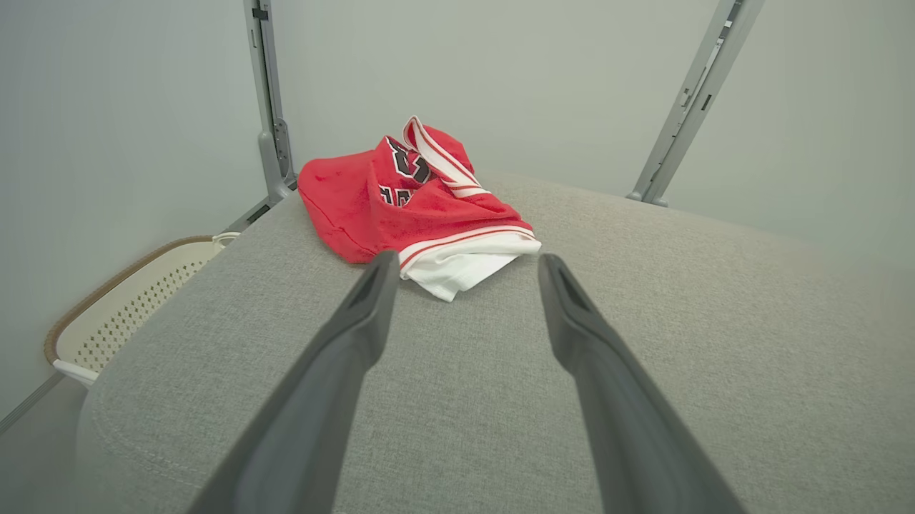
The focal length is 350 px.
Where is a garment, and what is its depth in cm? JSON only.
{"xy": [424, 215], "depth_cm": 31.8}
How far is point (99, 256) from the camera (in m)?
0.492
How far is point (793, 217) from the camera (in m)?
0.857
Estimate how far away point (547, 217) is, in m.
0.443
